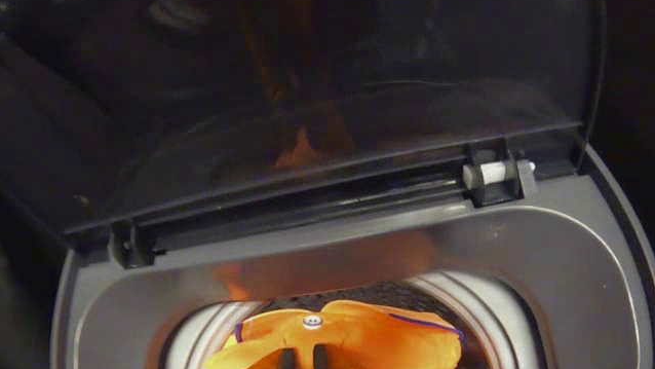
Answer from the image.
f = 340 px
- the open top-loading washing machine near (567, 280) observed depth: 14.7 cm.
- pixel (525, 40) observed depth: 12.3 cm.
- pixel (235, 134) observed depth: 15.9 cm.
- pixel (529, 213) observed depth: 15.2 cm.
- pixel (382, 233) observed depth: 16.7 cm.
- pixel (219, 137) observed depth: 16.0 cm.
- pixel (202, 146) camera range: 16.3 cm.
